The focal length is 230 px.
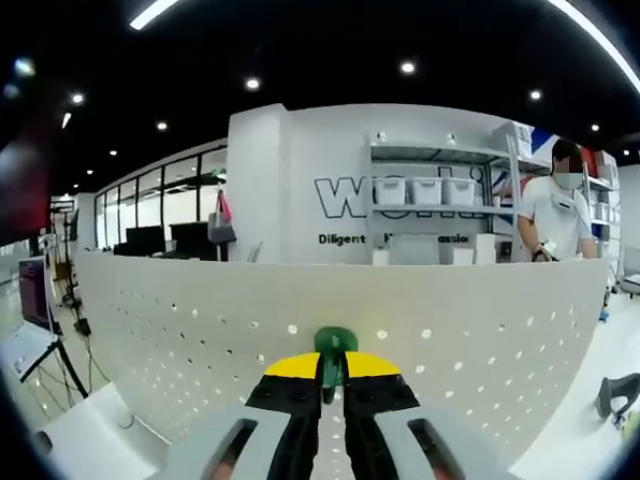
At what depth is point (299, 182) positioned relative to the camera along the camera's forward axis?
2.604 metres

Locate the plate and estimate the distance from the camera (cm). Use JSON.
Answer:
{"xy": [178, 335], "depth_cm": 15.3}

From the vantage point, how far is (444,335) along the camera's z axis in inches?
4.21

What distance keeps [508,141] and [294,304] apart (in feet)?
8.534

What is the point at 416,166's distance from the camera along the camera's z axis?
2306 millimetres

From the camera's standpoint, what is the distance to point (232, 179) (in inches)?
98.54

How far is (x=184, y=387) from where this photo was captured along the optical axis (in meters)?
0.164

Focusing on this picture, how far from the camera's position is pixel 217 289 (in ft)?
0.446

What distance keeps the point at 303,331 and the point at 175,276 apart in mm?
104

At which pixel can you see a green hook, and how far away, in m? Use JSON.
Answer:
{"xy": [333, 348], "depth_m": 0.116}

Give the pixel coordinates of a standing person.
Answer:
[560, 222]

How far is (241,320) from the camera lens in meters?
0.134

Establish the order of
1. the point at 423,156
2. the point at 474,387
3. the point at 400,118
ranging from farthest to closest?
the point at 400,118 > the point at 423,156 > the point at 474,387

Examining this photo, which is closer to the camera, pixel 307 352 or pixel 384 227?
pixel 307 352

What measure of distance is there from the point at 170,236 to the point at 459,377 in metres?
4.576

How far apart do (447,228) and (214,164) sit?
140.73 inches

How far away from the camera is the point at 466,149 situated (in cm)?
172.8

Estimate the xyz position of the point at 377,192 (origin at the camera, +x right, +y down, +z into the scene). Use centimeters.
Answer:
(50.6, -42.2, 194.1)

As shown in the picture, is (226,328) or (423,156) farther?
(423,156)

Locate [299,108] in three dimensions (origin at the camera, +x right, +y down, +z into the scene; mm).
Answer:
(-284, -1665, 2536)
